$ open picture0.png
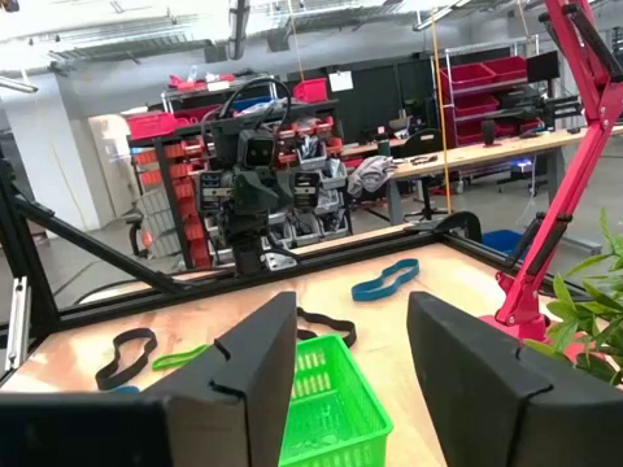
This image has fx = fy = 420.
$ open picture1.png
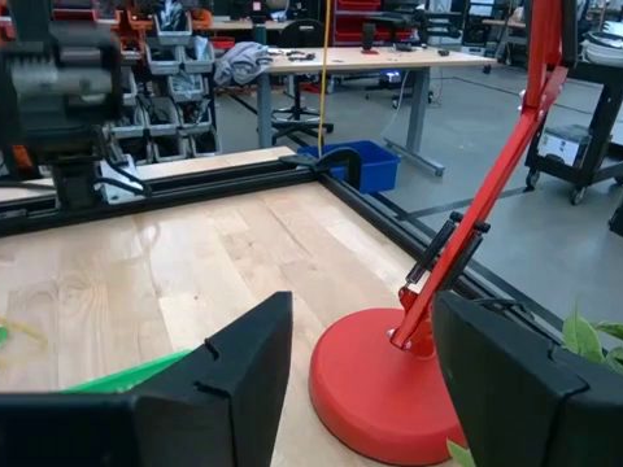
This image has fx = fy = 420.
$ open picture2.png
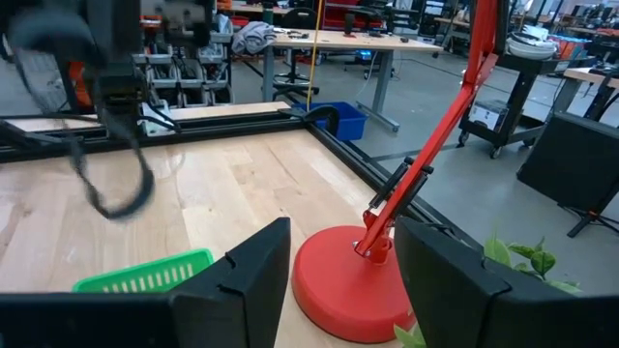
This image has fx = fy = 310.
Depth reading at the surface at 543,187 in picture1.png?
276 cm
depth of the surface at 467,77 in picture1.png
565 cm
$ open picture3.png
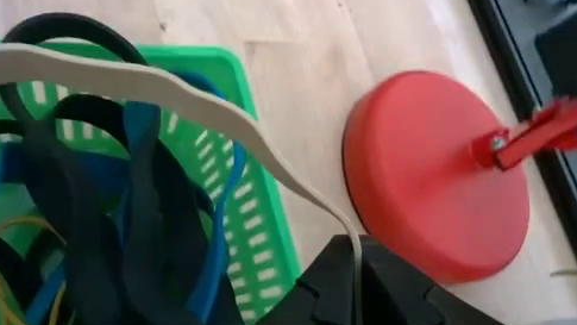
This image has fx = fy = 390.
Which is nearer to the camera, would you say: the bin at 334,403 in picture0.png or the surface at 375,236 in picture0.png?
The bin at 334,403 in picture0.png
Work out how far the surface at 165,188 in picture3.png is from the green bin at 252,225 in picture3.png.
4 cm
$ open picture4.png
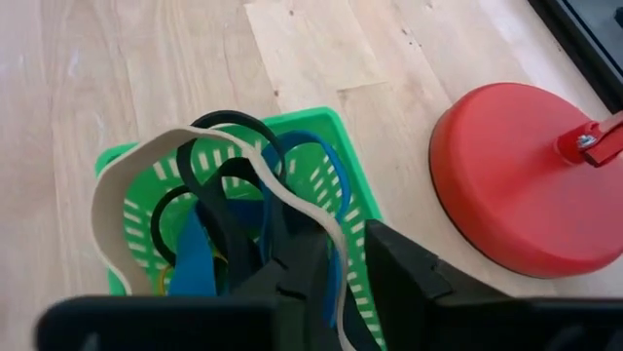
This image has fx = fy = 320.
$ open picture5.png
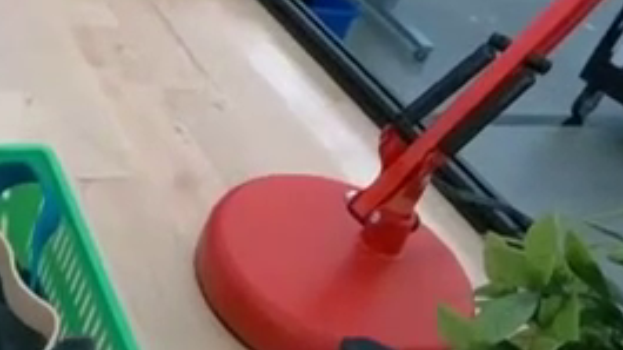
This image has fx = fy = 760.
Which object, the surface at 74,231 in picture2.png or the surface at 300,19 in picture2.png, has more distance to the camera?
The surface at 300,19 in picture2.png
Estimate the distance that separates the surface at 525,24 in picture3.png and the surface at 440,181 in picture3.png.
258 cm
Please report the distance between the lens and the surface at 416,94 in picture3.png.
25 cm
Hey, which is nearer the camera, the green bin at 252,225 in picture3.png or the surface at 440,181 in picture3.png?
The green bin at 252,225 in picture3.png
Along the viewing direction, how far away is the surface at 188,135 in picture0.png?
242 cm
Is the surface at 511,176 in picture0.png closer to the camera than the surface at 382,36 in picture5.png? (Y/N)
N
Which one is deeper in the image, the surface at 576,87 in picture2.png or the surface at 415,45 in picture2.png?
The surface at 415,45 in picture2.png
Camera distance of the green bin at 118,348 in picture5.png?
27 cm
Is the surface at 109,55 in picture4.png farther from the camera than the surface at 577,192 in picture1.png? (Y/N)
N
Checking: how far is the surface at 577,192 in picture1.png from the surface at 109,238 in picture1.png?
277 cm
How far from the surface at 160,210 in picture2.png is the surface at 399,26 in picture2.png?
368 cm
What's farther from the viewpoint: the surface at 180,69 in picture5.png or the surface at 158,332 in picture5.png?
The surface at 180,69 in picture5.png
